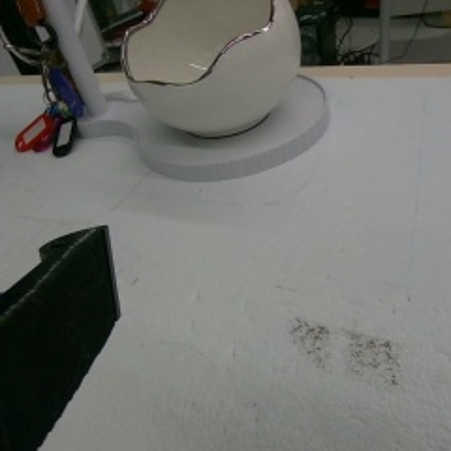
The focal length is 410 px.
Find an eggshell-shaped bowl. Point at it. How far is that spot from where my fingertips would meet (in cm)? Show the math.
Where the fingertips would meet: pixel (297, 248), depth: about 11.2 cm
Eggshell-shaped bowl: pixel (202, 93), depth: about 26.7 cm
Ahead = object depth - fingertip depth = 26.7 - 11.2 = 15.5 cm
Right of the fingertips: about -5.0 cm
Down from the fingertips: about -9.3 cm
Straight-line distance = sqrt(ahead^2 + right^2 + down^2) = sqrt(15.5^2 + (-5.0)^2 + (-9.3)^2) = 18.8 cm
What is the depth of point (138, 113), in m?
0.380
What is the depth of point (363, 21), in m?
2.185
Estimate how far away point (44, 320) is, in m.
0.066
